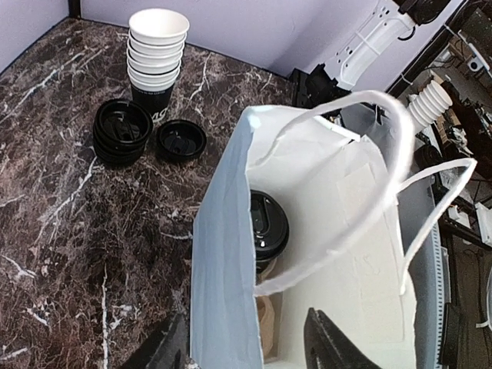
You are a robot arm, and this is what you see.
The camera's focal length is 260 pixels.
In camera depth, does carrying the bag at <327, 174> to the black lid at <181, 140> take it farther from the lens or closer to the lens?
Answer: Farther
Relative to the bag at <327, 174>, tell me if the black lid is right or left in the image.
Answer: Left
